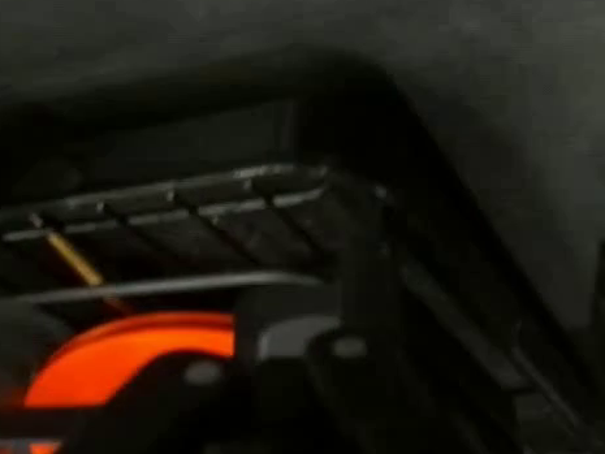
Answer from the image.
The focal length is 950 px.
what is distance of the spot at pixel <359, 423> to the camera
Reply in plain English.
In camera coordinates, the spot at pixel <359, 423> has a depth of 10.2 cm.
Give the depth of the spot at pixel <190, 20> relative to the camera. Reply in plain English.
Measured from the camera, the spot at pixel <190, 20> is 27.7 cm away.
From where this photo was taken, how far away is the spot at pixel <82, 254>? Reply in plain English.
The spot at pixel <82, 254> sits 31.8 cm from the camera.
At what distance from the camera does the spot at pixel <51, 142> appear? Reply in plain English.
From the look of it, the spot at pixel <51, 142> is 34.3 cm from the camera.
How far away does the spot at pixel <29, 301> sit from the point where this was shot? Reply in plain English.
Measured from the camera, the spot at pixel <29, 301> is 34.9 cm away.
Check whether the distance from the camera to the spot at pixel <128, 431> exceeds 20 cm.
no
